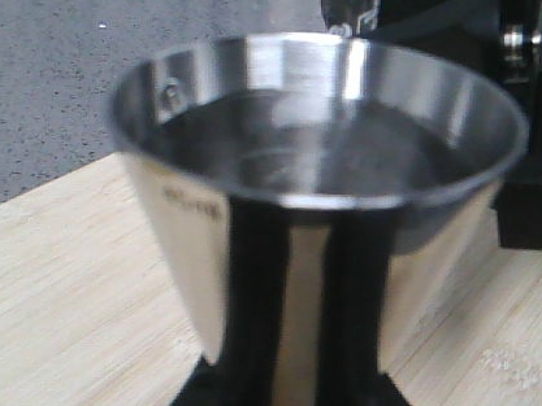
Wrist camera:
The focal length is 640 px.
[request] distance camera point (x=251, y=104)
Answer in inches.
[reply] Around 3.9 inches
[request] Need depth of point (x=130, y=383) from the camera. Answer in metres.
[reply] Around 0.197 metres
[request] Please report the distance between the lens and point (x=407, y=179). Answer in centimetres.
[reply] Around 9.5 centimetres
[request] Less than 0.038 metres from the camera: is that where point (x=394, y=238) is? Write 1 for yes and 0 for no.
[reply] 0
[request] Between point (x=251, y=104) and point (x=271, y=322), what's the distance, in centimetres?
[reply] Around 3.9 centimetres
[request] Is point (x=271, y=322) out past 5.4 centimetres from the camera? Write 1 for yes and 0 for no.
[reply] 1
